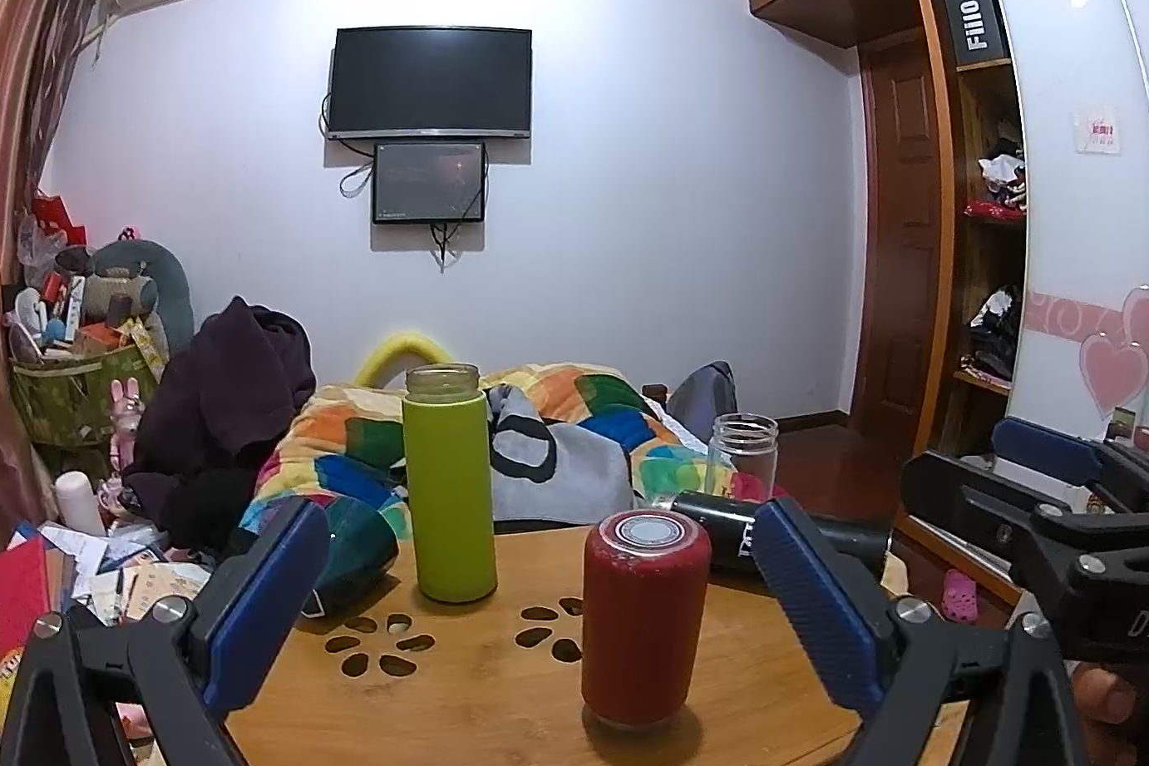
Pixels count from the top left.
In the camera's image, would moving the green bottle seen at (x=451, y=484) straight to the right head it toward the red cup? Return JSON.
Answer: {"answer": "yes"}
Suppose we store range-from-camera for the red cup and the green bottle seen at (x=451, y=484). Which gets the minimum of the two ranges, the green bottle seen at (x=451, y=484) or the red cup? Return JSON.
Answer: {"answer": "the red cup"}
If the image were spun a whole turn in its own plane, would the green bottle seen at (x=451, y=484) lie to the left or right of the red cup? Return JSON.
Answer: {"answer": "left"}
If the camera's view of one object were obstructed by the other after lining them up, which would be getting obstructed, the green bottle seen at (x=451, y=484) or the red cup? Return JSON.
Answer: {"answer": "the green bottle"}
